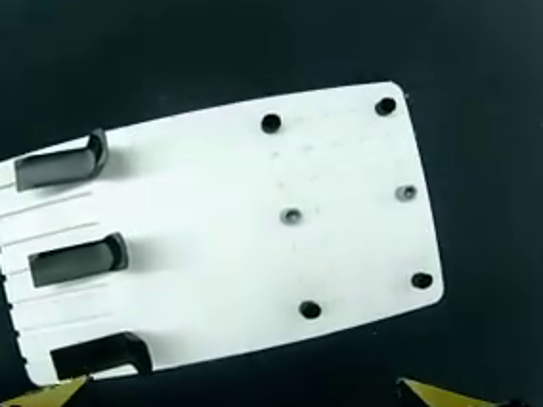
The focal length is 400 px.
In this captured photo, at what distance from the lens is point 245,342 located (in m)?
0.246

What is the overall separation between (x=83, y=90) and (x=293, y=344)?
0.748 ft

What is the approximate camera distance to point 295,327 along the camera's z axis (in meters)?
0.250

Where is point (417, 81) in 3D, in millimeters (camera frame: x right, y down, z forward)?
(111, -94, 282)

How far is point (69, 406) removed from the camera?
0.079 m

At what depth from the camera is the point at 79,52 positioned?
255 millimetres

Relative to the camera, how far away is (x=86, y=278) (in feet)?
0.774

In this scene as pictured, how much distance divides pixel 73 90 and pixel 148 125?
0.219 feet

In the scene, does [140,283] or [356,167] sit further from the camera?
[356,167]

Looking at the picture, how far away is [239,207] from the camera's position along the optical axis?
0.824 feet

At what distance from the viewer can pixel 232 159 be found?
0.253 metres

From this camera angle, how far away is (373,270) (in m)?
0.259

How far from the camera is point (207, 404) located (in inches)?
9.72

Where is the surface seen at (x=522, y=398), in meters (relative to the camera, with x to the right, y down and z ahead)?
(0.227, 0.165, 0.276)

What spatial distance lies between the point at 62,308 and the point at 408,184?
0.810ft

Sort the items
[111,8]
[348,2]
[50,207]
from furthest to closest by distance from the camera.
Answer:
[348,2] > [111,8] > [50,207]

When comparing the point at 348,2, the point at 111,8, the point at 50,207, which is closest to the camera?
the point at 50,207

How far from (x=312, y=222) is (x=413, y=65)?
14.7 centimetres

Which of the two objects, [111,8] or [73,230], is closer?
[73,230]

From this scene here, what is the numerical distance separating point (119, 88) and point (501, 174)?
294 mm

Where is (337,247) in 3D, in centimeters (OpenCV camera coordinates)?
(4.3, 2.8, 25.7)

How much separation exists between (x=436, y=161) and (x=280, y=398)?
0.664ft
